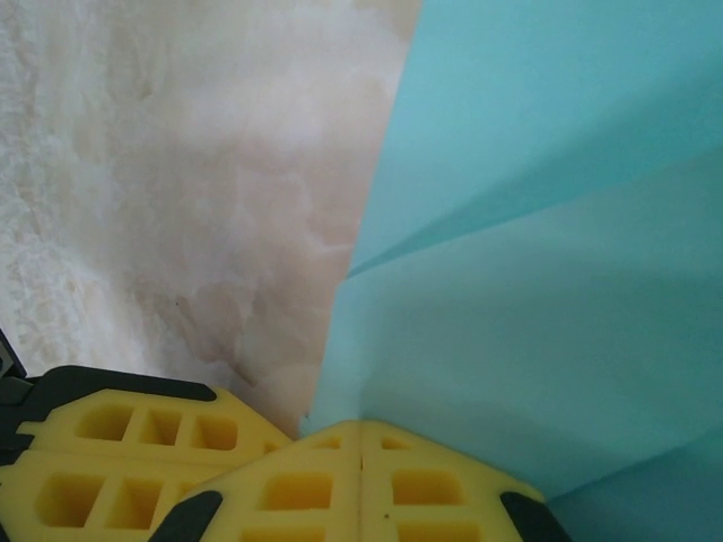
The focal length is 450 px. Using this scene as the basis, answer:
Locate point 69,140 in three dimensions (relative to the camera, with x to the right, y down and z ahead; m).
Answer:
(-0.128, -0.059, 0.193)

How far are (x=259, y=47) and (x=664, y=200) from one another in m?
0.085

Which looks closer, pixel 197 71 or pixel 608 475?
pixel 608 475

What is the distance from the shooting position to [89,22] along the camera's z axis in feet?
0.513

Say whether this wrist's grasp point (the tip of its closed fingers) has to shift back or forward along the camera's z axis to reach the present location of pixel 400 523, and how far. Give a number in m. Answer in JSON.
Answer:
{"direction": "back", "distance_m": 0.036}

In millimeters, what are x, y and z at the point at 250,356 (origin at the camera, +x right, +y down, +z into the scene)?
(-31, 22, 122)

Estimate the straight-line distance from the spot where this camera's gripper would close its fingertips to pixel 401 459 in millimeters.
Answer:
21

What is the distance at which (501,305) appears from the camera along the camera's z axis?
68mm

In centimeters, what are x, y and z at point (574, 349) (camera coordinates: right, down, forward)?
(3.0, 1.0, 6.3)

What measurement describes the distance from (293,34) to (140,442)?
0.297 ft

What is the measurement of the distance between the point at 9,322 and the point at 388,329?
1.400 ft

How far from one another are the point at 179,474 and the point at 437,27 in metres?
0.093

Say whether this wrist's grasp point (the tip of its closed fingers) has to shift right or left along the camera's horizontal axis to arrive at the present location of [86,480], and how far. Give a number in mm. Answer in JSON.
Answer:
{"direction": "left", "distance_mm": 52}

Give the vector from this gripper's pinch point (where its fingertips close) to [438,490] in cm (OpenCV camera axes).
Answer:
(1.2, -0.1, -2.2)

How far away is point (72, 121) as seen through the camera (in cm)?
18.6

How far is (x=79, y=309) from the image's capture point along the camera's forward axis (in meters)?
0.227

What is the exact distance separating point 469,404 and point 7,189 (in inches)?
13.49

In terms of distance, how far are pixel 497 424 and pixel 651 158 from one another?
4.5 centimetres

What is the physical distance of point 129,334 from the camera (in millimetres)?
183

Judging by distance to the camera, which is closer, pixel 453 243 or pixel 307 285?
pixel 453 243

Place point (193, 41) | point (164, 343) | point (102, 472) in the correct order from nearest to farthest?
1. point (102, 472)
2. point (193, 41)
3. point (164, 343)

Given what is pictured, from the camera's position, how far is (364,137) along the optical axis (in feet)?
0.271

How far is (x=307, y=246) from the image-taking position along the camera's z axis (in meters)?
0.098

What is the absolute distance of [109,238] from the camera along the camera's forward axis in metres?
0.180

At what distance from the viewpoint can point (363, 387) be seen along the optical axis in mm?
91

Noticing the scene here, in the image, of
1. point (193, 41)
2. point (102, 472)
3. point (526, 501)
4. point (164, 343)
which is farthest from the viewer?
point (164, 343)

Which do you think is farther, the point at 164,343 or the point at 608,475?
the point at 164,343
